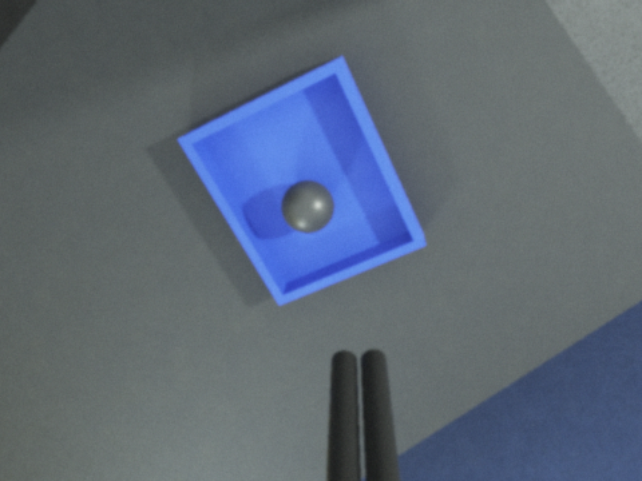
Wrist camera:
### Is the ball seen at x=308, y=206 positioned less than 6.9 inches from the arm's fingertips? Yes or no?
No

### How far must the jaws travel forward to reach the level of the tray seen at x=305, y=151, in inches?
Roughly 12.3 inches

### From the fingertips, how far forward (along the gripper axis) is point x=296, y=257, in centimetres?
Roughly 31.3 centimetres

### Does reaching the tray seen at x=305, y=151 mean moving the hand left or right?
Left

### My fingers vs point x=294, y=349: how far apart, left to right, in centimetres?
Left: 5.5 centimetres

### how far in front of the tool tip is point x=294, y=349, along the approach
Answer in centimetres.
Roughly 31.6 centimetres

